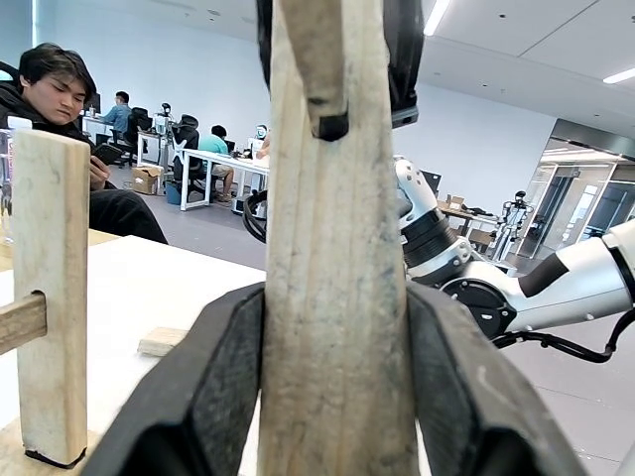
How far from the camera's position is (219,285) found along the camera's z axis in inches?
21.74

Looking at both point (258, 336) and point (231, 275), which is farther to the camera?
point (231, 275)

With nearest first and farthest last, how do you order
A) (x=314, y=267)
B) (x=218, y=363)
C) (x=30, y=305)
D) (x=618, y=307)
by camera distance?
(x=218, y=363)
(x=314, y=267)
(x=30, y=305)
(x=618, y=307)

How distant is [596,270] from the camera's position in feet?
0.875

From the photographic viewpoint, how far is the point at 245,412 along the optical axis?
0.243 feet

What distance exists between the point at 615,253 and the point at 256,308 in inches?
13.05

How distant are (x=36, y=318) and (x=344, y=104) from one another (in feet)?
0.717

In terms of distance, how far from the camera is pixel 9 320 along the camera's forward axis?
6.50 inches

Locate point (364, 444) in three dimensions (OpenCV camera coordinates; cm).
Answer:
(1.0, 4.6, 7.5)

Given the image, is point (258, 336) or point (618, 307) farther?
point (618, 307)

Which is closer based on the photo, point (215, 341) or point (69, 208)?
point (215, 341)

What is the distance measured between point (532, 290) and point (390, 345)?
28.1 centimetres

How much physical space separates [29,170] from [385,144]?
0.207 meters

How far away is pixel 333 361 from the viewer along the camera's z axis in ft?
0.262

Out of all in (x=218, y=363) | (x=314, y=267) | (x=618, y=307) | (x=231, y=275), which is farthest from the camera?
(x=231, y=275)

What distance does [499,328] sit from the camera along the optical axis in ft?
0.968

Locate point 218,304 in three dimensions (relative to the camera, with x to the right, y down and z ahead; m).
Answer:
(-0.027, 0.011, 0.076)

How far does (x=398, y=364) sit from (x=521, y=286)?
11.09 inches

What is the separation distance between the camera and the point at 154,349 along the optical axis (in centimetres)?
35.2

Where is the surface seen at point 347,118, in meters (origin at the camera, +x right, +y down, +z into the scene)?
(0.006, -0.042, 0.088)

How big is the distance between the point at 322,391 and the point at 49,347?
8.13 inches

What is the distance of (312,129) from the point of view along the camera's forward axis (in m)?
0.089

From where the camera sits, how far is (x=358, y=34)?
9.4cm
